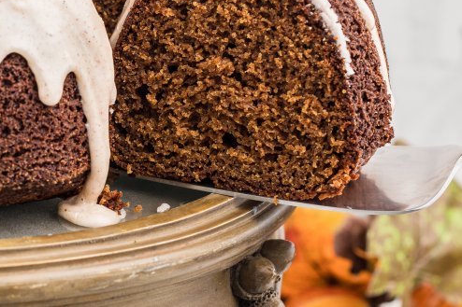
the acorn at (256, 274) z distance from camera	42cm
depth at the gingerbread bundt cake at (253, 61)	43cm
